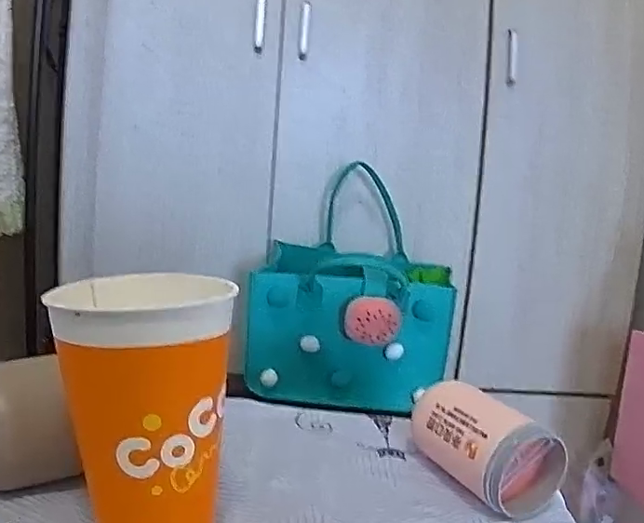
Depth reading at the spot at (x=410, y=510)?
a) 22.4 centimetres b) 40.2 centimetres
b)
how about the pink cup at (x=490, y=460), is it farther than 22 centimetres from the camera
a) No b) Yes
b)
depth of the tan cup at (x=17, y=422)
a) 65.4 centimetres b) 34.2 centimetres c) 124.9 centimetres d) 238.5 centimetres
b)
